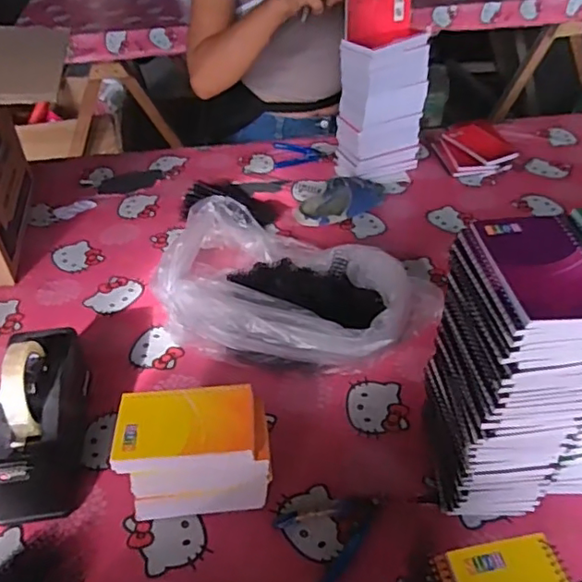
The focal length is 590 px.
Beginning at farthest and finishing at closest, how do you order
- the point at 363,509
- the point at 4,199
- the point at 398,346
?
the point at 4,199, the point at 398,346, the point at 363,509

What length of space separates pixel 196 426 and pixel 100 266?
19.25 inches

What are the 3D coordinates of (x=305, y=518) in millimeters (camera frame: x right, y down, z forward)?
(15, 236, 610)

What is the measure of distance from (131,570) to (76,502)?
10.4 centimetres

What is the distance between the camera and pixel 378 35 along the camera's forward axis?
1.08 m

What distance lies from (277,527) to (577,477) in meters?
0.31

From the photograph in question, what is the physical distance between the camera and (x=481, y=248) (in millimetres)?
487

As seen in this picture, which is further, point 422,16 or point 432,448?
point 422,16

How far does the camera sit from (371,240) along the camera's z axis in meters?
1.00

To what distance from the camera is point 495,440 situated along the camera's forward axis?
0.51 meters

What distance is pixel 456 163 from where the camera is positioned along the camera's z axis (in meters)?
1.17

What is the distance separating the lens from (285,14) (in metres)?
1.03

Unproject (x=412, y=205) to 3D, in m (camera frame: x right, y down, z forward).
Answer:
(0.224, -0.158, 1.089)

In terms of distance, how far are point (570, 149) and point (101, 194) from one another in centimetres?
96.4

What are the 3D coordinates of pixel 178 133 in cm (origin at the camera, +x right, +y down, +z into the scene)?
(-47.6, -66.8, 250.1)

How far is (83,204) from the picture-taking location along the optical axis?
1112mm

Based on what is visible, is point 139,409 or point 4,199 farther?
point 4,199

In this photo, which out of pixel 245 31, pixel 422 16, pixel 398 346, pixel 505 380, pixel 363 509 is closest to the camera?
pixel 505 380

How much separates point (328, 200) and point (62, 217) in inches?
19.35

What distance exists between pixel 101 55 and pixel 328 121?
1.20 metres

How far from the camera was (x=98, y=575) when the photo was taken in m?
0.58

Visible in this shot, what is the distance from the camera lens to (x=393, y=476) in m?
0.65

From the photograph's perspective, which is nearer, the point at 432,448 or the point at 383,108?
the point at 432,448
